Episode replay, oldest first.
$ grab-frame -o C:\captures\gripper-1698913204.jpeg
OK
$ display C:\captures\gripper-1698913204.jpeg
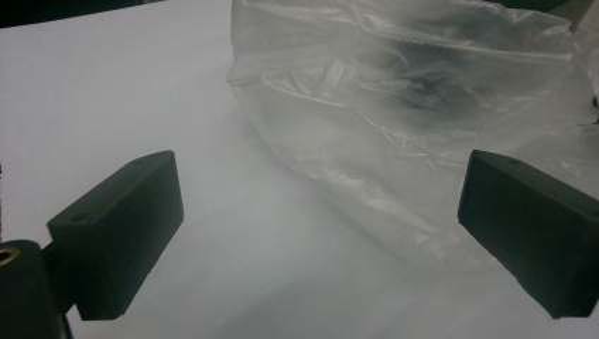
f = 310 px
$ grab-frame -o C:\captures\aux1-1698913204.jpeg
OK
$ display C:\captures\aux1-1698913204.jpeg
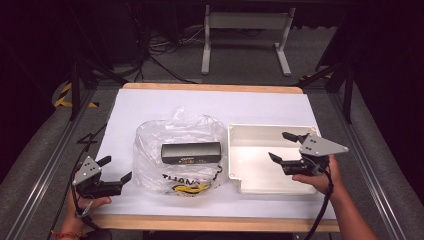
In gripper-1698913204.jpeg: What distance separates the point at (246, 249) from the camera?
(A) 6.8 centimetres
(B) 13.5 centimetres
B
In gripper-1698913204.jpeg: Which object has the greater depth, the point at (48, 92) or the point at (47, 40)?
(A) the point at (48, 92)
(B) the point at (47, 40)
B
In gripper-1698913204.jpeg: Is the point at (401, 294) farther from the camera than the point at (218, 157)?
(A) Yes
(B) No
B
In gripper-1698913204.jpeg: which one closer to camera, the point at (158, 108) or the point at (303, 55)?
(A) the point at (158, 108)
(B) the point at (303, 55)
B
